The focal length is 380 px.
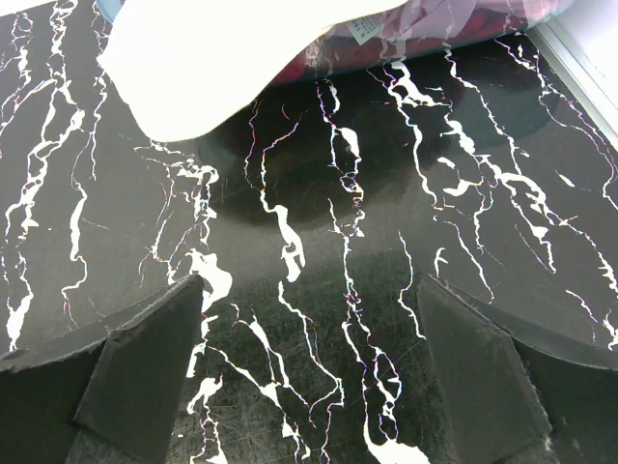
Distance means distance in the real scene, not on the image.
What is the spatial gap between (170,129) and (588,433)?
21.4 cm

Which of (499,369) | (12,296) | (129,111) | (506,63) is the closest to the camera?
(499,369)

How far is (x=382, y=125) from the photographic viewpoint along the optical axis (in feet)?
0.85

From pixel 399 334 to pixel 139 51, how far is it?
0.21 metres

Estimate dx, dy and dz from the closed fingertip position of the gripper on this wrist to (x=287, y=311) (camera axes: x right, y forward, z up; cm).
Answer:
(-1.3, 6.3, -2.3)

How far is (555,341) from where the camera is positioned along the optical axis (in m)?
0.08

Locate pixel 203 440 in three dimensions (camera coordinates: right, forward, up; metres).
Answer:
(-0.055, 0.190, -0.103)

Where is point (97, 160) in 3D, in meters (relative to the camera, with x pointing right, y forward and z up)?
(-0.163, 0.283, 0.057)

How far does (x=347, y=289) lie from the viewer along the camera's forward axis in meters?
0.21

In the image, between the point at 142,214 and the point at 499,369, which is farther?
the point at 142,214

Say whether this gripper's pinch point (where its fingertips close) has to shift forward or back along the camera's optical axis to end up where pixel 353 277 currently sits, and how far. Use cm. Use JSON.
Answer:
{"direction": "forward", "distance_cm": 6.7}

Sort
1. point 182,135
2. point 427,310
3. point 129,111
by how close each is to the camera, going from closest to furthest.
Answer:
point 427,310 → point 182,135 → point 129,111

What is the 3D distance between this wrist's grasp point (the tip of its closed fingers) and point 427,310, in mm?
46

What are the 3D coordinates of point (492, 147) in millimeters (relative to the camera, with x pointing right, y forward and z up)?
(116, 241, 57)

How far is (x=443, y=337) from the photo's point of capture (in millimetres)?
120

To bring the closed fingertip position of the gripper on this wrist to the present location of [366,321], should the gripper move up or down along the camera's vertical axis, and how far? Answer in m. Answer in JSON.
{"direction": "down", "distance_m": 0.027}

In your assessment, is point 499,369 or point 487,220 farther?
point 487,220

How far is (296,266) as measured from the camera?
0.735ft

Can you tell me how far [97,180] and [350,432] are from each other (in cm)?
24.1

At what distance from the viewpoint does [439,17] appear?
235 millimetres

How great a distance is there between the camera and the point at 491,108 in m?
0.25

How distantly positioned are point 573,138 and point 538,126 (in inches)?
0.85

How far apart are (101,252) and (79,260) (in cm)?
1.6

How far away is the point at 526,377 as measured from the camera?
7.4 centimetres

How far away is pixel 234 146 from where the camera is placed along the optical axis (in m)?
0.27

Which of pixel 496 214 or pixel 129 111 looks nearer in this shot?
pixel 496 214
